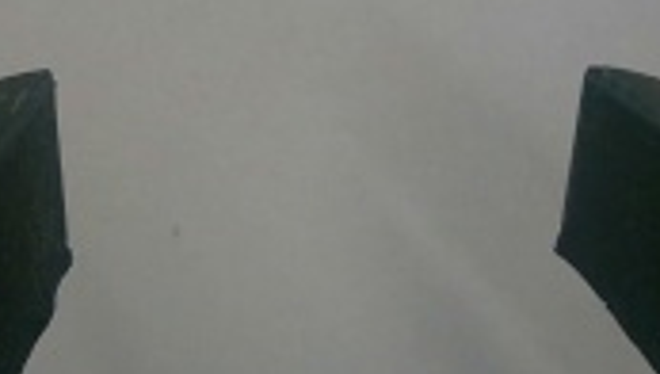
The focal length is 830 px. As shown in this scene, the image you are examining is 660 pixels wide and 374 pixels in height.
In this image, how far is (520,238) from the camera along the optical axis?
0.17m

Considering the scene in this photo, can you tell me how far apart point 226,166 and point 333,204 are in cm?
2.8

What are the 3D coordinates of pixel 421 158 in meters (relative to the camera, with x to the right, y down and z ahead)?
(0.020, -0.006, 0.185)

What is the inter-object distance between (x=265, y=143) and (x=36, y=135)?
0.345ft

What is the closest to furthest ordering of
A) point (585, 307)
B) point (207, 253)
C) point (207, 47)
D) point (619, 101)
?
1. point (619, 101)
2. point (585, 307)
3. point (207, 253)
4. point (207, 47)

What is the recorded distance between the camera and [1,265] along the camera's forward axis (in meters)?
0.08

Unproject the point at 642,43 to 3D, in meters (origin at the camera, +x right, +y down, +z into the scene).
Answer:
(0.067, -0.031, 0.184)

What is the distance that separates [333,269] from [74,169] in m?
0.07

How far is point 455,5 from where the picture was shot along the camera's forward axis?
0.648 ft

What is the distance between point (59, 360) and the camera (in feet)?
0.61

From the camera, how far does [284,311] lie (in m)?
0.18

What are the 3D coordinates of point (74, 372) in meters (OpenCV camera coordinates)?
(-0.057, 0.041, 0.184)

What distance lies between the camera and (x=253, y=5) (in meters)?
0.21

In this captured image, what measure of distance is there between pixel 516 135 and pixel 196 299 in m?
0.08

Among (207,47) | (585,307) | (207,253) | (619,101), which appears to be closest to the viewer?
(619,101)

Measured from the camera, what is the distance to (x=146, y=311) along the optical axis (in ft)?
0.61

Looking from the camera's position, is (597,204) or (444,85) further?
(444,85)

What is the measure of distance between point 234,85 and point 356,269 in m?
0.06

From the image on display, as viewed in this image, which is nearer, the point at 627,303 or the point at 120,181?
the point at 627,303

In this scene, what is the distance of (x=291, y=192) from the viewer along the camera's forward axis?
0.19 metres

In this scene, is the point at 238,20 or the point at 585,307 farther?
the point at 238,20

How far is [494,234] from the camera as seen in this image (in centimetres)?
17.5

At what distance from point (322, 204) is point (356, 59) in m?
0.04
